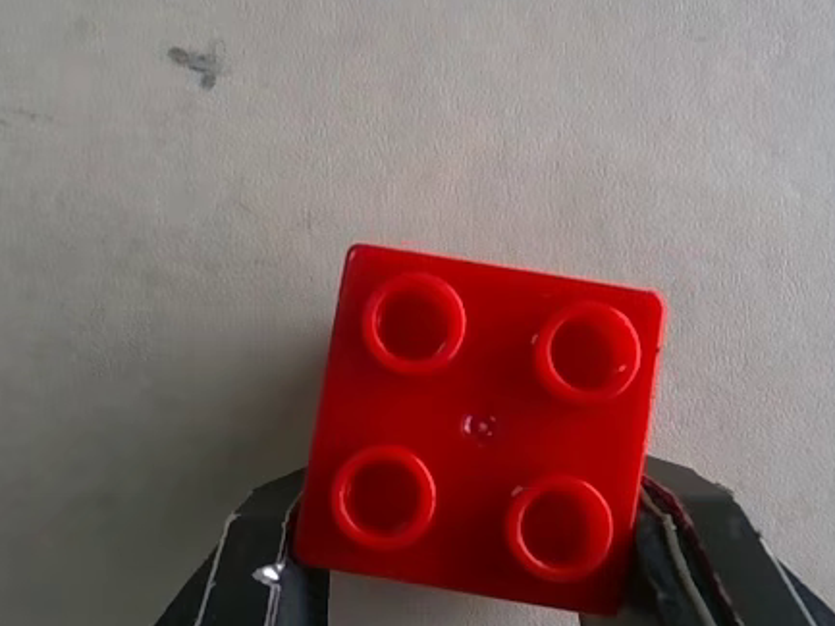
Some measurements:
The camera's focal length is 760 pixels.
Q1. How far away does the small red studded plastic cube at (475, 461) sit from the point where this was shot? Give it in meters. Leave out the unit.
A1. 0.074

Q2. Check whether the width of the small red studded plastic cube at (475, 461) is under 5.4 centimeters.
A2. Yep.

